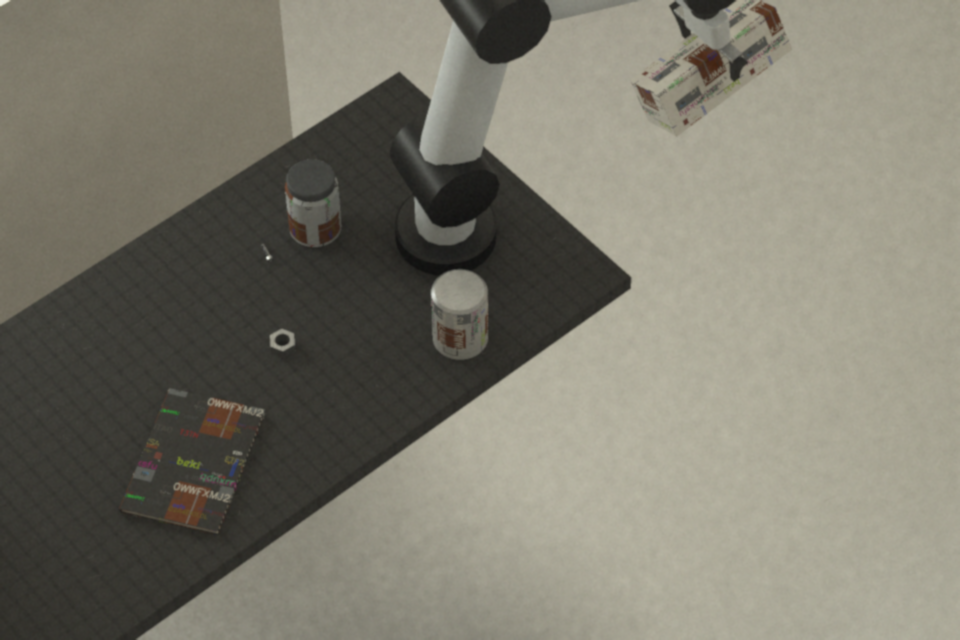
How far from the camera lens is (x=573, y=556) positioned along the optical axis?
4.03 m

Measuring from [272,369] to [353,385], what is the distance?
0.11 m

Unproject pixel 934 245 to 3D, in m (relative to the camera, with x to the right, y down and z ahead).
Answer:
(0.792, -0.130, 4.399)

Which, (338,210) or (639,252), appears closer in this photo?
(338,210)

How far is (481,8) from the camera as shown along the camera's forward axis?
311.0 cm

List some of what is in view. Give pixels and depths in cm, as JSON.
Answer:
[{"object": "can", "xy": [460, 314], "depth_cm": 329.3}, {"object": "nut", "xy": [282, 349], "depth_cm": 337.0}]

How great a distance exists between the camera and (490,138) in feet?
14.93

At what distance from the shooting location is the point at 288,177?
11.227 feet

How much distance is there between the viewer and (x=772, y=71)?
4.64 meters

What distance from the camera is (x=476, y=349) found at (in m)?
3.37

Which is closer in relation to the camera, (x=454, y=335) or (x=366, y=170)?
(x=454, y=335)

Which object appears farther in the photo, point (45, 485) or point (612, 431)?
point (612, 431)

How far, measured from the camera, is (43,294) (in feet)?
13.08

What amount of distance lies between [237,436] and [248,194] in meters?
0.42

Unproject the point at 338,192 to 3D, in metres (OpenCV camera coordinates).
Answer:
(-0.193, -0.174, 3.446)

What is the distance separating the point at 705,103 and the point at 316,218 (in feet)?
1.83

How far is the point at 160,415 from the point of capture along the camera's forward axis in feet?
10.88

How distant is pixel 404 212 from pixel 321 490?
445mm
